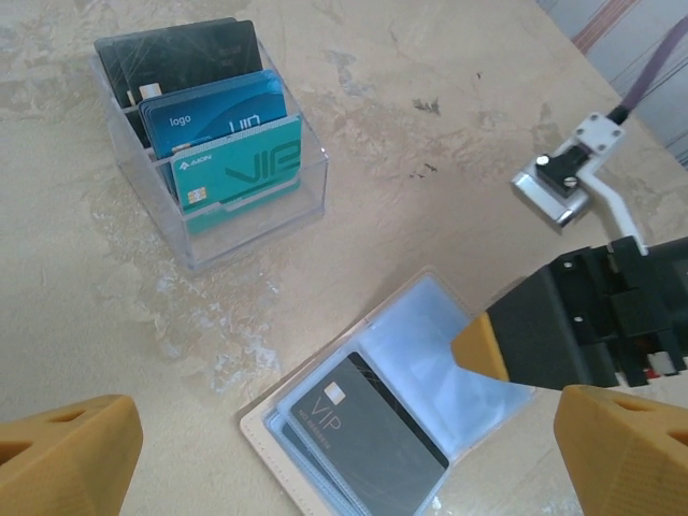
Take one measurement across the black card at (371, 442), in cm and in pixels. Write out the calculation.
Actual size ≈ 5.2 cm
Edge pixels: (338, 470), (406, 413)
Size in the image = √((406 - 338)² + (470 - 413)²) = 89 px
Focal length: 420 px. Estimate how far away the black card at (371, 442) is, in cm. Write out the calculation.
Distance from the camera = focal length × actual size / size in the image = 420 × 5.2 / 89 = 24.5 cm
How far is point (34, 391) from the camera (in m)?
0.204
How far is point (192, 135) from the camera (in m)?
0.241
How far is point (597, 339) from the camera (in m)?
0.185
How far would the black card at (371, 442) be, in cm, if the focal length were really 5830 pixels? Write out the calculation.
Distance from the camera = focal length × actual size / size in the image = 5830 × 5.2 / 89 = 340.6 cm
